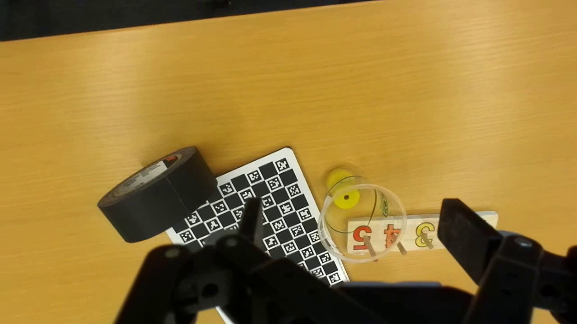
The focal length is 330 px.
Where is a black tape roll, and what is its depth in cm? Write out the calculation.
Location: (157, 193)
Opposite edges: (113, 225), (208, 166)
Size in the image = √((208 − 113)² + (225 − 166)²) = 112 px
Physical size ≈ 11.3 cm
Depth = focal length × physical size ÷ size in the image = 330 × 11.3 ÷ 112 = 33.3 cm
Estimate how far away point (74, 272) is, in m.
0.49
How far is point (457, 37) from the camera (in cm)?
39.0
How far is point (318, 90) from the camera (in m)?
0.41
